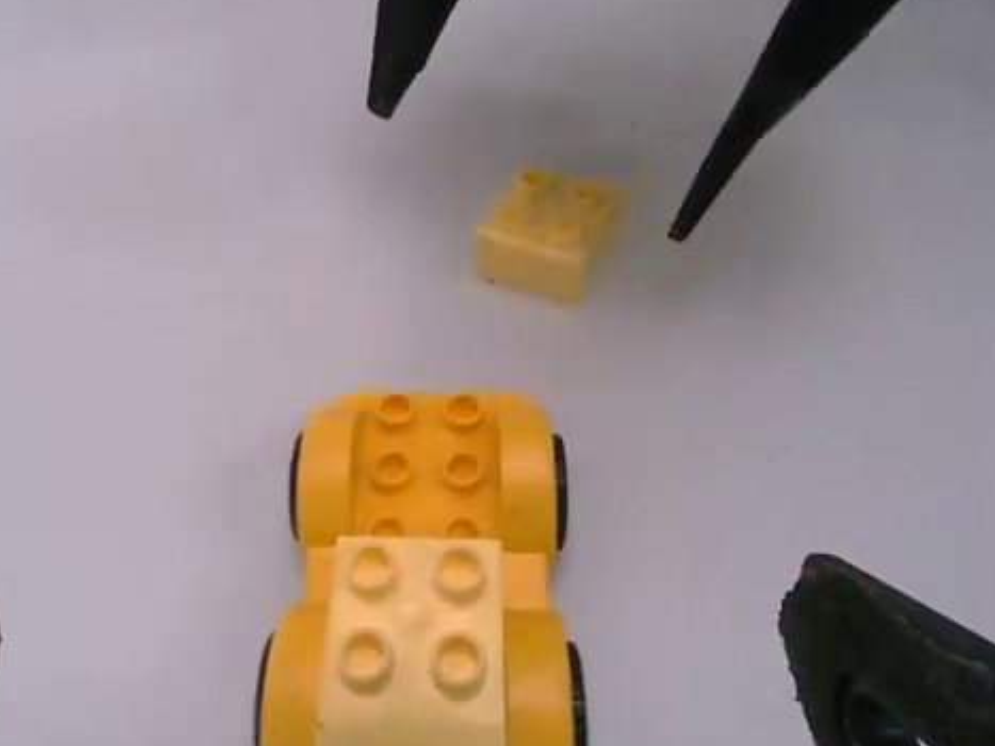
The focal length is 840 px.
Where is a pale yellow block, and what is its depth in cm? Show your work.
Location: (412, 670)
Endpoints: (322, 670), (503, 670)
Size in the image = 503 - 322 = 181 px
Physical size ≈ 3.2 cm
Distance from the camera = focal length · physical size / size in the image = 840 · 3.2 / 181 = 14.9 cm
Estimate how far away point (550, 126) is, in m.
0.302
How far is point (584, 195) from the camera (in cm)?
24.4
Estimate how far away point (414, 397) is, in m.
0.203
